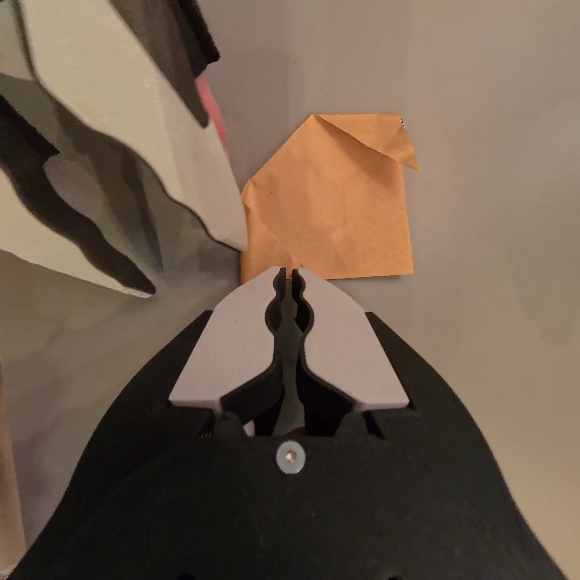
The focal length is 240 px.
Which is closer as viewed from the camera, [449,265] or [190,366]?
[190,366]

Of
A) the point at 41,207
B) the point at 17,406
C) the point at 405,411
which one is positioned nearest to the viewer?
the point at 405,411

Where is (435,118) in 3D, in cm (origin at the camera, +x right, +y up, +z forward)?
(9.2, 10.8, 15.4)

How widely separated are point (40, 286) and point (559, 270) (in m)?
0.313

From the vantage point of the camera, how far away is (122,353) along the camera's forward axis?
14.3 cm

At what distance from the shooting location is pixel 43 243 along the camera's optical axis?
0.297ft

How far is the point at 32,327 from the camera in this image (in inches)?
5.60

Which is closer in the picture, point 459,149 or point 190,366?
point 190,366

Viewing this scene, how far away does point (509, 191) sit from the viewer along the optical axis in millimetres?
152

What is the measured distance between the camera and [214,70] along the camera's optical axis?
153 millimetres

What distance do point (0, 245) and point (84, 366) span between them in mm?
82

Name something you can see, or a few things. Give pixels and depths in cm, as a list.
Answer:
- orange paper [332, 213]: 14.9 cm
- grey table [486, 282]: 14.9 cm

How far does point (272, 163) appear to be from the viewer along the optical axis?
0.150 m

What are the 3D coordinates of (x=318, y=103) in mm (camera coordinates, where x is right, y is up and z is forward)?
(18, 118, 154)

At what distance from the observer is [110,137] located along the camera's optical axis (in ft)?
0.239

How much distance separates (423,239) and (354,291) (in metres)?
0.053

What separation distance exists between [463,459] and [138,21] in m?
0.125

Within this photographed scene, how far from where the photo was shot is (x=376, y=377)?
0.229ft
